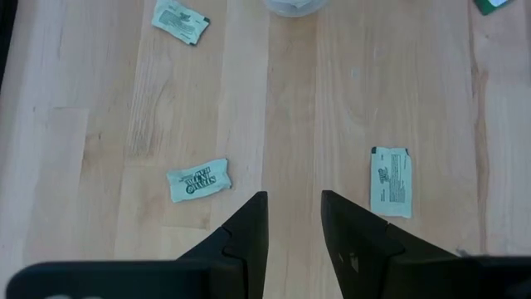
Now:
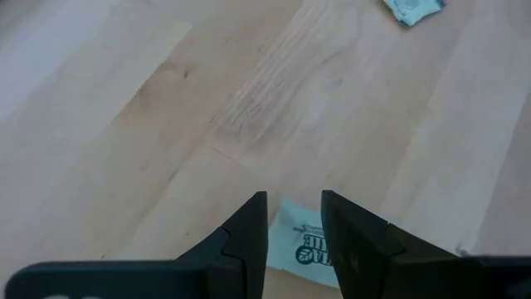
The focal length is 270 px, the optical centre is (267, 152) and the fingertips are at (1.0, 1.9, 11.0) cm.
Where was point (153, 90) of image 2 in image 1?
[89, 153]
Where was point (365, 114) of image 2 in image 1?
[192, 109]
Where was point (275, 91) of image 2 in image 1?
[145, 122]
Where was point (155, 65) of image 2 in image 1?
[83, 140]
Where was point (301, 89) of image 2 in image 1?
[156, 113]
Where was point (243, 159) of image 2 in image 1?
[146, 163]
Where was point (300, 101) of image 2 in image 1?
[159, 120]
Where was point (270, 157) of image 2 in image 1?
[157, 156]
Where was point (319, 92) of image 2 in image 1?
[166, 109]
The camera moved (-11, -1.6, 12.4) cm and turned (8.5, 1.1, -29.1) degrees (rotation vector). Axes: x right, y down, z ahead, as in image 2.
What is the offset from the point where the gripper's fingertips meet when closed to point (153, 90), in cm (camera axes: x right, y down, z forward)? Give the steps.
Same point in image 1: (89, 153)
Lens distortion: small
With the camera's turn undone = (89, 153) rotated by (-8.5, -1.1, 29.1) degrees = (96, 103)
Shift in x = 96 − 153 = -57 px
Pixels from centre = 96 − 267 = -171 px
Depth = (focal length × move right − pixels from centre × move ahead) / shift = (270 × (-11) − (-171) × 12.4) / (-57) = (-2970 − (-2120.4)) / (-57) = -849.6 / (-57) = 14.9 cm
Right of the camera = (x − centre x) × depth / focal length = (153 − 267) × 14.9 / 270 = -6.3 cm
Down from the camera = (y − centre y) × depth / focal length = (90 − 152) × 14.9 / 270 = -3.4 cm
From the fingertips = (right, down, depth) − fingertips = (-6.3, -3.4, 14.9) − (1.0, 1.9, 11.0) = (-7.3, -5.3, 3.9) cm
Between the fingers? no
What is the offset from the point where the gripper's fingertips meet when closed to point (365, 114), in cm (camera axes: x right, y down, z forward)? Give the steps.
Same point in image 1: (192, 109)
Lens distortion: small
With the camera's turn undone = (192, 109) rotated by (-8.5, -1.1, 29.1) degrees = (208, 116)
Shift in x = 208 − 365 = -157 px
Pixels from centre = 208 − 267 = -59 px
Depth = (focal length × move right − pixels from centre × move ahead) / shift = (270 × (-11) − (-59) × 12.4) / (-157) = (-2970 − (-731.6)) / (-157) = -2238.4 / (-157) = 14.3 cm
Right of the camera = (x − centre x) × depth / focal length = (365 − 267) × 14.3 / 270 = 5.2 cm
Down from the camera = (y − centre y) × depth / focal length = (114 − 152) × 14.3 / 270 = -2.0 cm
From the fingertips = (right, down, depth) − fingertips = (5.2, -2.0, 14.3) − (1.0, 1.9, 11.0) = (4.2, -3.9, 3.3) cm
Between the fingers? no
